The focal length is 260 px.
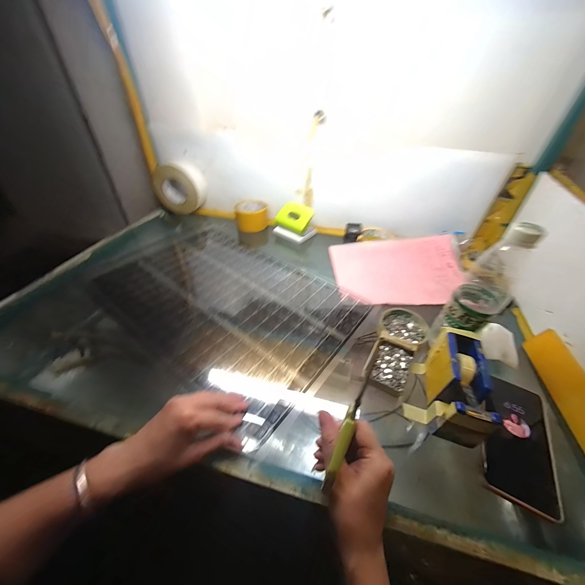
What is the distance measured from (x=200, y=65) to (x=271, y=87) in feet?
0.592

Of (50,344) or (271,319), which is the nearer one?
(271,319)

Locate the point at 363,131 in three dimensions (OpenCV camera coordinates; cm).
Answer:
(22.8, -51.4, 81.9)

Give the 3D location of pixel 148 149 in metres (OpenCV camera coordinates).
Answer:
(-0.421, -0.417, 0.749)

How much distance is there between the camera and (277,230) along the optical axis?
2.426 feet

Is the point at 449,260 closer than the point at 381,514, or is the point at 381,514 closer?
the point at 381,514

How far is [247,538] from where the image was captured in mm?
327

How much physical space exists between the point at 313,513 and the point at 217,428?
17.1 cm

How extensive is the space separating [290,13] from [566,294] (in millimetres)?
805

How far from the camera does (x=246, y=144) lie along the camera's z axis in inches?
30.53

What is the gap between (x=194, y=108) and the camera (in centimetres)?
68.3

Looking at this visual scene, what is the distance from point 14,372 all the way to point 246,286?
55.0 cm

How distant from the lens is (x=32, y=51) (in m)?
0.760

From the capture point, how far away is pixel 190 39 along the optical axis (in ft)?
1.889

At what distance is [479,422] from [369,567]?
18.1 centimetres

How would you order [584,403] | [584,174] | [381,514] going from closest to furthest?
[381,514] < [584,403] < [584,174]

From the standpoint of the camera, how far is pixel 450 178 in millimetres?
724

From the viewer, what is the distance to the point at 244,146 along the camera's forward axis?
77.9 cm

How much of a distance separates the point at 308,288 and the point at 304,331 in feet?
0.415

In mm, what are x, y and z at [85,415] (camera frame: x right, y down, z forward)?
(-281, 167, 348)

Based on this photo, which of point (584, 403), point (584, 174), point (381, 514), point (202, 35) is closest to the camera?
point (381, 514)

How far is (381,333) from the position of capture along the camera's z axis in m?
0.448

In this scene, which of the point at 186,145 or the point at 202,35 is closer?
the point at 202,35
